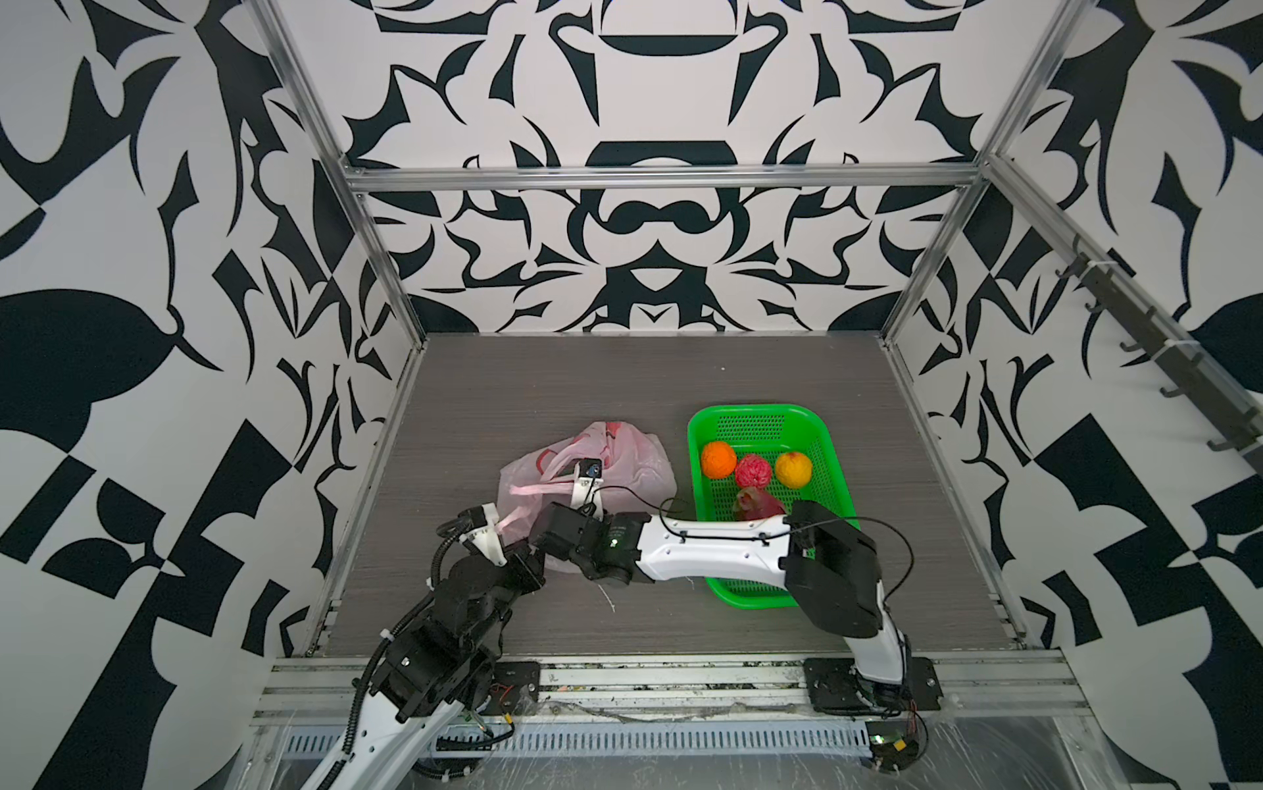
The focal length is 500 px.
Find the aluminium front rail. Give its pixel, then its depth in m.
(993, 688), 0.776 m
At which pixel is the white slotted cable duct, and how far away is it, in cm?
(786, 737), 71.6 cm
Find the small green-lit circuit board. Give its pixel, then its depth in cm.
(895, 746), 71.3 cm
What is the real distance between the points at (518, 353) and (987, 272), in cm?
101.9
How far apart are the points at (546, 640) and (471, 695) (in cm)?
16.8
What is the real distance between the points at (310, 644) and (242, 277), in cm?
60.6
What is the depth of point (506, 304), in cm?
122.3
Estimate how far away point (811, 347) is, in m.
1.262
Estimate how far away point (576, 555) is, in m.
0.619
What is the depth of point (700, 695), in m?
0.751
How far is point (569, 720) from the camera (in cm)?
72.6
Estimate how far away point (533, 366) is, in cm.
120.5
